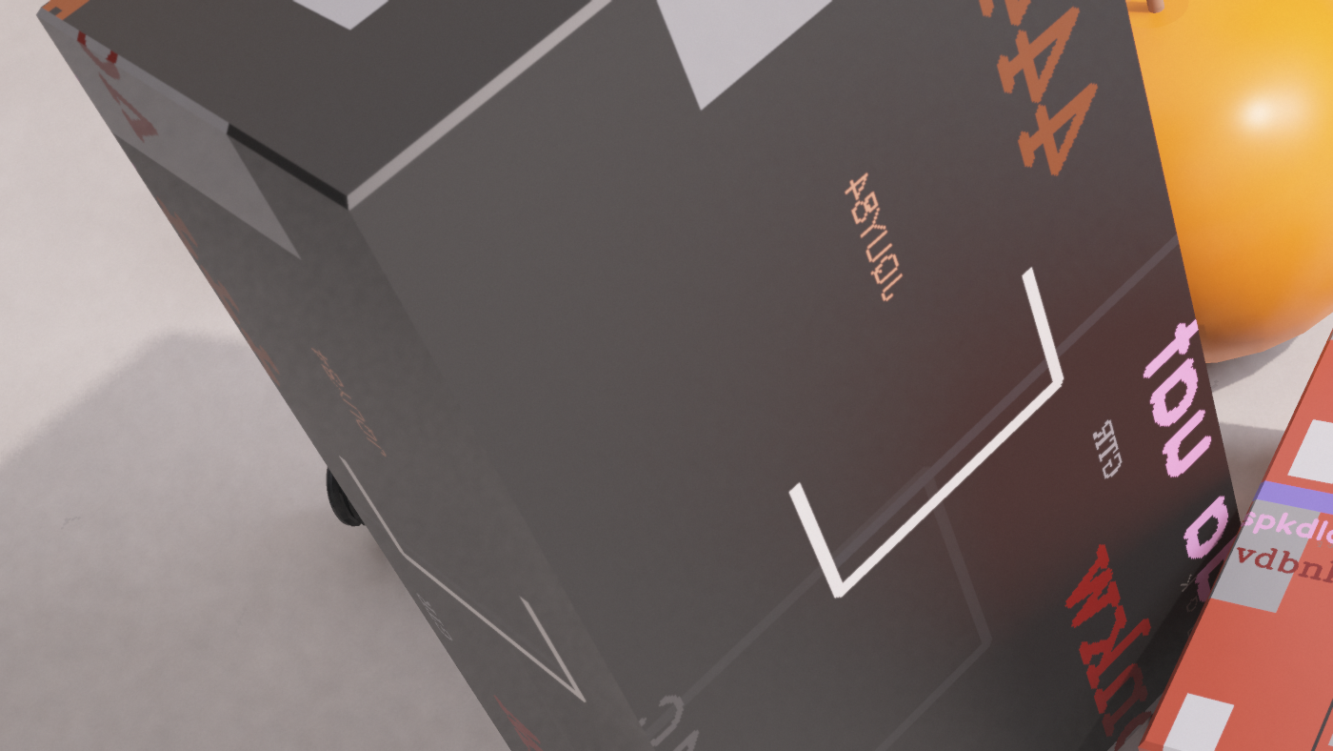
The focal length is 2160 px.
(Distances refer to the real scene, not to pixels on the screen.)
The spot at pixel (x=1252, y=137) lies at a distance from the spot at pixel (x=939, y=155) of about 99 mm.
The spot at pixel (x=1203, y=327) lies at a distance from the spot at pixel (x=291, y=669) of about 170 mm.
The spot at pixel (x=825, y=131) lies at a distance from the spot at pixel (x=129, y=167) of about 327 mm.
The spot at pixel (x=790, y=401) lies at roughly 242 mm from the camera.
